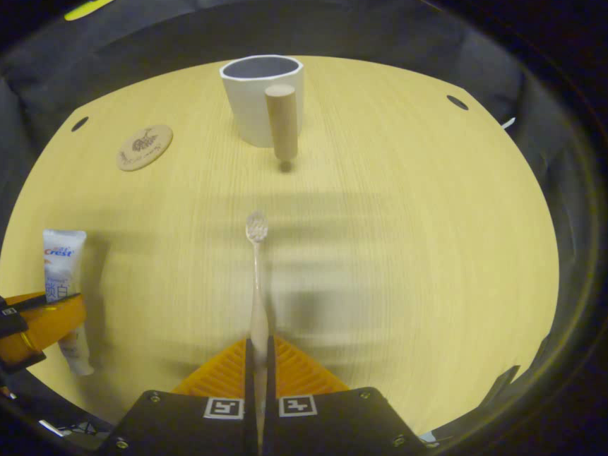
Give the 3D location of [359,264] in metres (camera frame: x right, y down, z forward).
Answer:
(0.051, 0.036, 0.199)

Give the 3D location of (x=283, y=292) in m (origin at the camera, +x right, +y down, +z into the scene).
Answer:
(-0.016, 0.062, 0.186)

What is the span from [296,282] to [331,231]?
0.203 feet

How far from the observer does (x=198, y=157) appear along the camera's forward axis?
0.241 m

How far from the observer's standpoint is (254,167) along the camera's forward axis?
0.236 metres

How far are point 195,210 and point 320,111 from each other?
22.5 centimetres

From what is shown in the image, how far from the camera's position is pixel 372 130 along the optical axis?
267 millimetres

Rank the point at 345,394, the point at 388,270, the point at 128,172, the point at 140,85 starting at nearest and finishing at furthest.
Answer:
the point at 345,394 → the point at 388,270 → the point at 128,172 → the point at 140,85

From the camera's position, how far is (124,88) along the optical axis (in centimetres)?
34.2

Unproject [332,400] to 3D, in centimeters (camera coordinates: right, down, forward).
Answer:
(1.6, 7.4, 6.3)

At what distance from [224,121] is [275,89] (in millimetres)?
158

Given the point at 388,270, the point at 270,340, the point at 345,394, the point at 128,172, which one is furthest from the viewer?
the point at 128,172

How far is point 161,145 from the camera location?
0.244 meters

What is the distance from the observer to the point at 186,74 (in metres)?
0.342

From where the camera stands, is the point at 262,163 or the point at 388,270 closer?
the point at 388,270

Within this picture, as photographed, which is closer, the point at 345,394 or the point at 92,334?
the point at 345,394

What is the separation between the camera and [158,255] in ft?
0.627

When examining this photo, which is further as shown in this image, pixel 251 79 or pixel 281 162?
pixel 281 162

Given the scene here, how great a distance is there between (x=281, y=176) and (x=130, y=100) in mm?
433

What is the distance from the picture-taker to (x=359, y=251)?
0.204 m

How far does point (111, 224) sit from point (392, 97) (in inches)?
18.63

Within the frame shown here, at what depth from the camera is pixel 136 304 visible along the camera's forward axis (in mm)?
169

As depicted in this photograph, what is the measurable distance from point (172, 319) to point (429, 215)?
286mm
